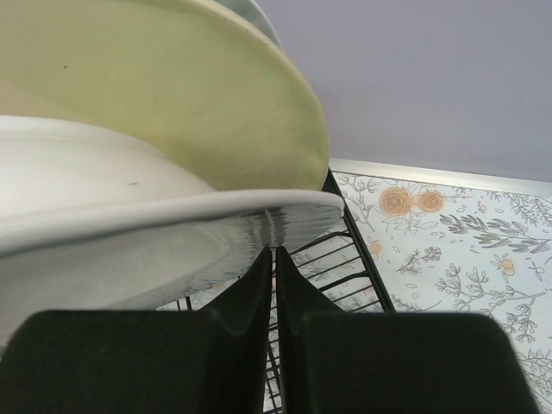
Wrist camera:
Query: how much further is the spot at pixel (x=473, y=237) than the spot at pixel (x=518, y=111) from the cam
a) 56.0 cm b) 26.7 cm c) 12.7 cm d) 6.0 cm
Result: d
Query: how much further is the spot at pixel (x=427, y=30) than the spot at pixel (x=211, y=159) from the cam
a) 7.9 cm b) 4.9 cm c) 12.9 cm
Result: c
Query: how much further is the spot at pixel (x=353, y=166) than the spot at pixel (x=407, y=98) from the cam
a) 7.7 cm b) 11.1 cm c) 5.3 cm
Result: b
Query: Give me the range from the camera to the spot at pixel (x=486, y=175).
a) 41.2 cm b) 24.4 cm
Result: a
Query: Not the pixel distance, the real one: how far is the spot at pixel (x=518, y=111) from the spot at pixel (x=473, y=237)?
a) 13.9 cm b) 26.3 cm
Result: a
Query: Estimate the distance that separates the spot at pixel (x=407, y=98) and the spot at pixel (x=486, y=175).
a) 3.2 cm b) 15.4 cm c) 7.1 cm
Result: b
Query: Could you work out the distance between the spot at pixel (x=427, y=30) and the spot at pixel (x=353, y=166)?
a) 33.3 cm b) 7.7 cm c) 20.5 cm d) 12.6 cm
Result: c
